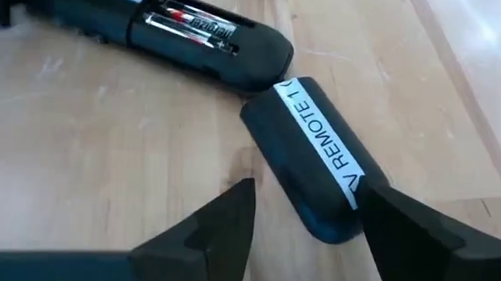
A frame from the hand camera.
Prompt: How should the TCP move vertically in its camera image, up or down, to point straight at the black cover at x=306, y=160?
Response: Up.

